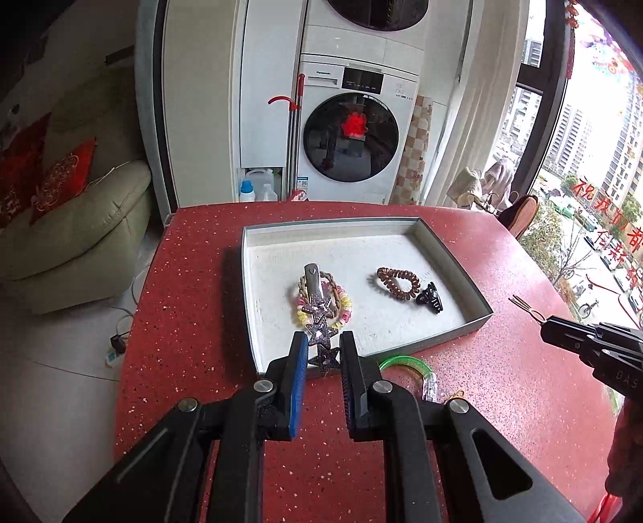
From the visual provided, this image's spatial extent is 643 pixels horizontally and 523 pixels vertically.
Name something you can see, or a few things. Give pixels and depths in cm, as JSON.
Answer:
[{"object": "grey tray", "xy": [451, 261], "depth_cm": 34.2}, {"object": "star hair clip", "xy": [318, 312], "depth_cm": 13.9}]

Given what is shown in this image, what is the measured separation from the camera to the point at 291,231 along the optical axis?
0.355 metres

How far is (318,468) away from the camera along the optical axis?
0.554 feet

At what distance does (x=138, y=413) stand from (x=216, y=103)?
0.905 m

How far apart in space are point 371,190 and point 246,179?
706 millimetres

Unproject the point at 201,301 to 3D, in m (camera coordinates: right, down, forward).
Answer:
(-0.152, 0.033, 0.280)

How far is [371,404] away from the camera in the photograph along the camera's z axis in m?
0.074

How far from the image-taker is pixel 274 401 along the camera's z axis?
75 mm

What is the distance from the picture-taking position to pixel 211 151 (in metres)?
0.785

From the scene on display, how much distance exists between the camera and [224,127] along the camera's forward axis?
0.731 m

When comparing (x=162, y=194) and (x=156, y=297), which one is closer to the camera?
(x=156, y=297)

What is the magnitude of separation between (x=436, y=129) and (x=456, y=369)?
5.077 ft

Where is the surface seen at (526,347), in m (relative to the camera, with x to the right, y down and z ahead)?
(0.307, 0.110, 0.272)

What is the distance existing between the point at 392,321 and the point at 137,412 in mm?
307

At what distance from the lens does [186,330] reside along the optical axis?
24.9cm

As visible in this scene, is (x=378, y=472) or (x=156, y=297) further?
(x=156, y=297)

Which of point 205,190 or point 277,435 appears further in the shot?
point 205,190

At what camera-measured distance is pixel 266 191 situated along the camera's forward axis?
115.4 centimetres
